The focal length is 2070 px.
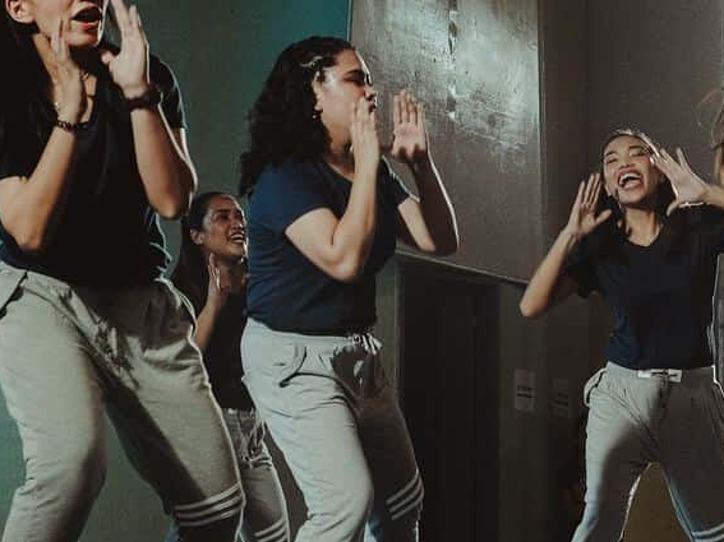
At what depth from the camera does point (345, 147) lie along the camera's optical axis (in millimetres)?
5327

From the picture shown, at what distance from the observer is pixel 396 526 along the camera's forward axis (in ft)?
17.3

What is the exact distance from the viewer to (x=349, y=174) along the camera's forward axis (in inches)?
209

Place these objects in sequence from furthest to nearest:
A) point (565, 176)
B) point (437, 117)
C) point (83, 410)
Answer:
point (565, 176) > point (437, 117) > point (83, 410)

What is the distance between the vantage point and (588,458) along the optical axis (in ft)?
19.1

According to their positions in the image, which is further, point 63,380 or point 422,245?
point 422,245

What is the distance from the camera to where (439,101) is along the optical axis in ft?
34.0

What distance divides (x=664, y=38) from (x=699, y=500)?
8.82 meters

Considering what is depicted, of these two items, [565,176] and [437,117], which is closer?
[437,117]

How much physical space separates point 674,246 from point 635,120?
8.30 meters

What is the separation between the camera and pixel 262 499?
6257 mm

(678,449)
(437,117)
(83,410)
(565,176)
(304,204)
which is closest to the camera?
(83,410)

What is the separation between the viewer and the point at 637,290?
6030mm

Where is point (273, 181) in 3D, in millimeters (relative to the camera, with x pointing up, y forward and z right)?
(219, 5076, -216)

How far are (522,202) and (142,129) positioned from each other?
285 inches

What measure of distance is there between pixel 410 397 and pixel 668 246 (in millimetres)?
4553

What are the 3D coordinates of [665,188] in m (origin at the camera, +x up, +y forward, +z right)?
(0.25, 6.26, 0.92)

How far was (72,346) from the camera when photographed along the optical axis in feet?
13.9

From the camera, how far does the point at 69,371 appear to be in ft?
13.8

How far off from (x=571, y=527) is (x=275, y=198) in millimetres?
7387

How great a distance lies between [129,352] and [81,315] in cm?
13

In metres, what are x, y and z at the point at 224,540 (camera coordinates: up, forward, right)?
(-0.57, 4.39, -0.29)
